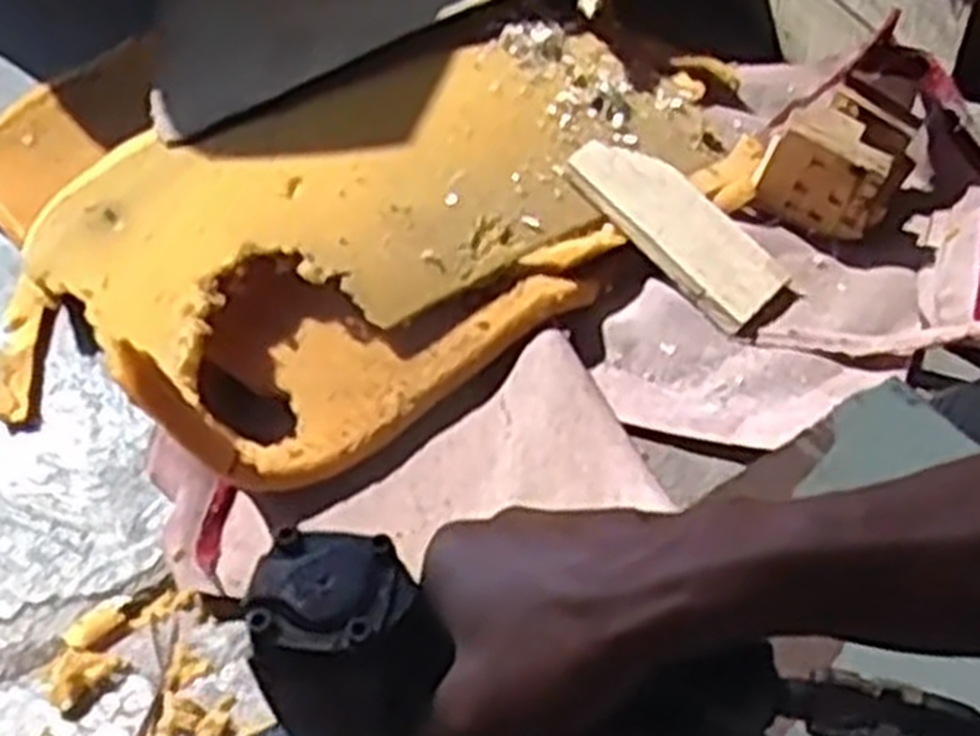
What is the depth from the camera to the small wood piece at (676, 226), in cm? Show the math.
Edges: (589, 141), (766, 310)
True span across the line of sight ≈ 18.1 cm
Apparent span = √((766 - 589)² + (310 - 141)²) = 245 px
Focal length ≈ 1160 px
Depth = focal length × true span / apparent span = 1160 × 18.1 / 245 = 85.7 cm
